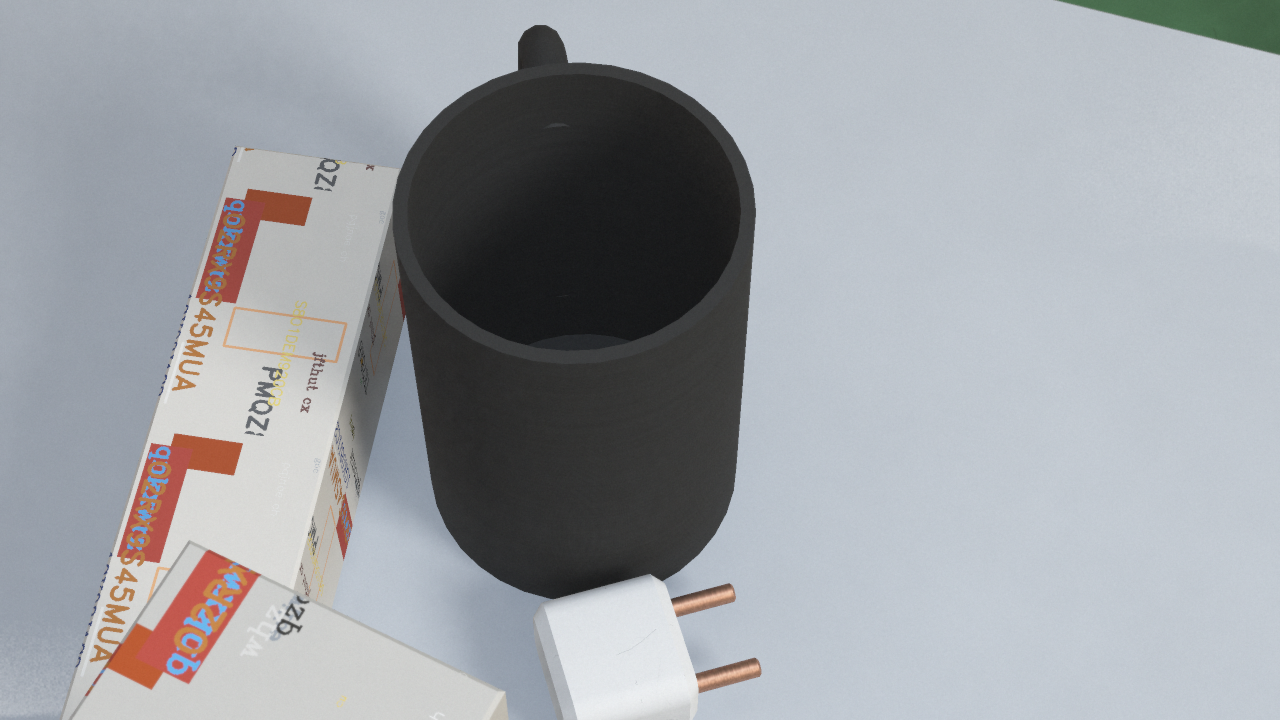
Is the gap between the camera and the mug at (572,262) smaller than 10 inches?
no
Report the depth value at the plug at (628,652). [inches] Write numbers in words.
twenty-one inches
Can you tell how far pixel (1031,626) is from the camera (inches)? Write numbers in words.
twenty-two inches
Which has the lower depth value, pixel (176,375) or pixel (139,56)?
pixel (176,375)
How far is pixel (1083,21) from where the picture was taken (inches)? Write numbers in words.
twenty-five inches
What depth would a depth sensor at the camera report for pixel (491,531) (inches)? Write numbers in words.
twenty-one inches
